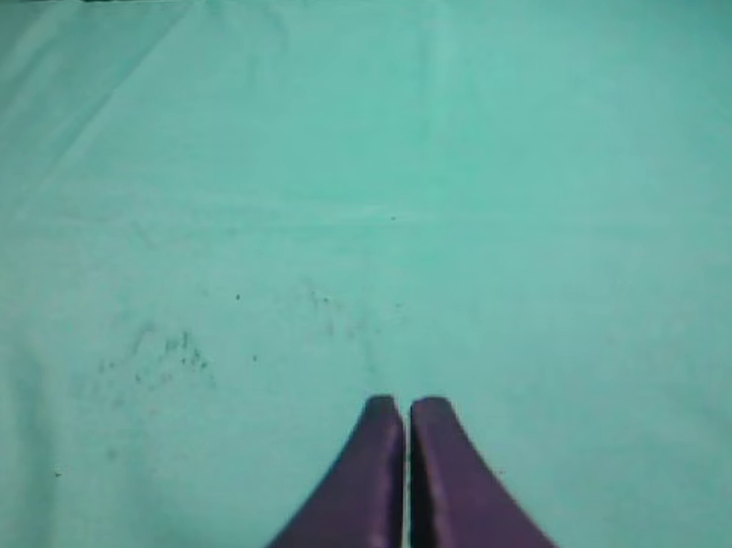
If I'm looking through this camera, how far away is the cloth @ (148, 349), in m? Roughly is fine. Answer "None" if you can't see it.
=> approximately 0.33 m
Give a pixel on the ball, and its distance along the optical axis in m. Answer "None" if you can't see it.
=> None
